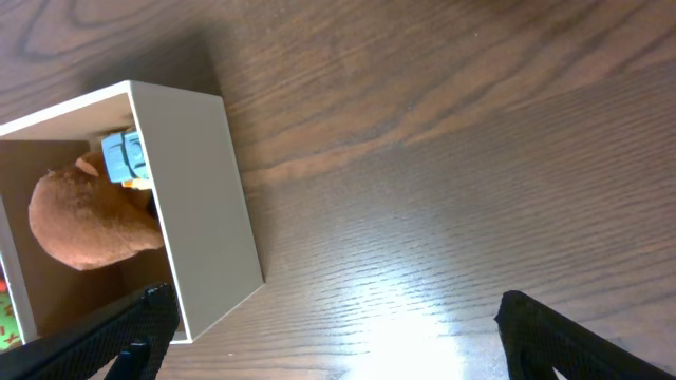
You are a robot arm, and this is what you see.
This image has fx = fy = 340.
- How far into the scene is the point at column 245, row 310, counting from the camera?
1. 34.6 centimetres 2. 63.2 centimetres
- 1.
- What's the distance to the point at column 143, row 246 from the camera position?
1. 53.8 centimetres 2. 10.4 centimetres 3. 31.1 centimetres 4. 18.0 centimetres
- 3.
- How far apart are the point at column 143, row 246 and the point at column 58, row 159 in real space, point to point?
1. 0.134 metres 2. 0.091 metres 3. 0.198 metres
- 1.
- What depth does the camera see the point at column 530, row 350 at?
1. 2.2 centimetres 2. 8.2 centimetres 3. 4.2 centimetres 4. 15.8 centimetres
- 2.
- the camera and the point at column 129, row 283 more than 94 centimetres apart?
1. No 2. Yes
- 1.
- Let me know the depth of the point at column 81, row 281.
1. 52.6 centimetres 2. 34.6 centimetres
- 2.
